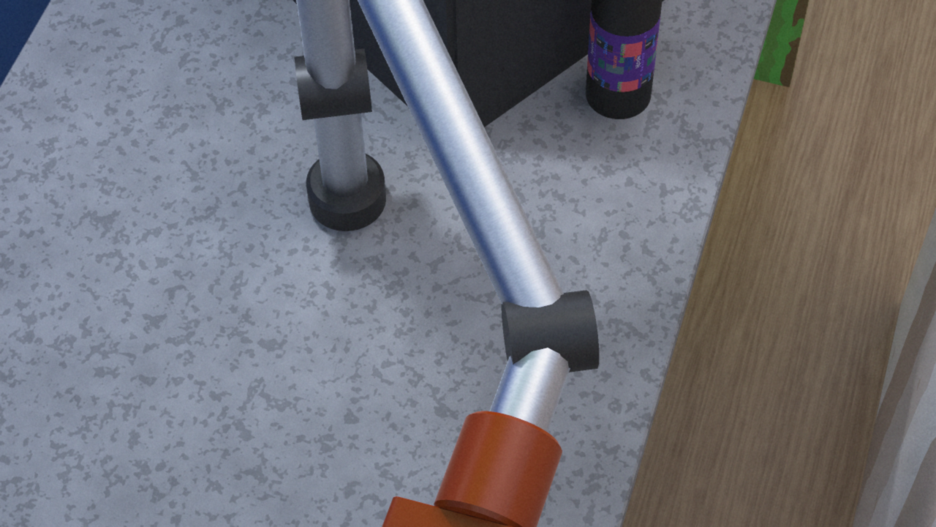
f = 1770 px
Comparing pixel (338,135) and pixel (506,341), the more distant object is pixel (338,135).
Checking pixel (463,432) against pixel (352,144), the farther from the camera turns out to be pixel (352,144).
The distance from the camera to pixel (284,468) is 1.41 meters.
Pixel (499,109) has a depth from the camera of 1.59 meters.
Pixel (469,478) appears at a camera distance of 1.08 meters.
In the real scene, pixel (506,341) and pixel (338,135) are separated by 0.35 meters, point to point.
